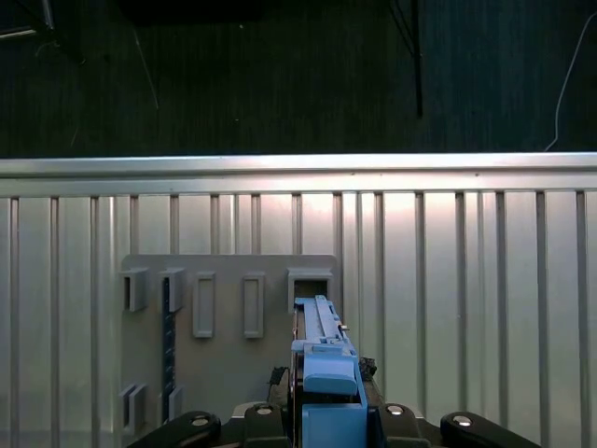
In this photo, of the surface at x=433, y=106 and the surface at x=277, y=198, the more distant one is the surface at x=433, y=106.
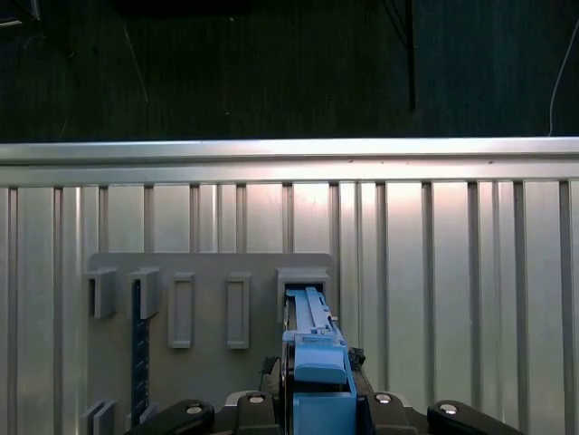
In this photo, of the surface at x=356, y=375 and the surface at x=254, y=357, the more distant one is the surface at x=254, y=357.
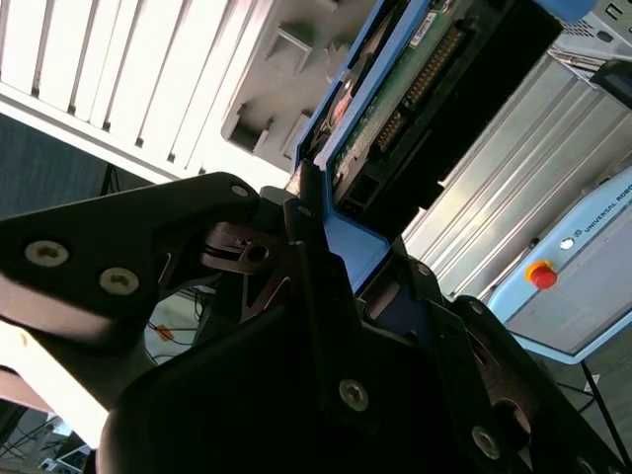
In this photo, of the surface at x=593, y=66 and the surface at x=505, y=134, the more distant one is the surface at x=505, y=134.
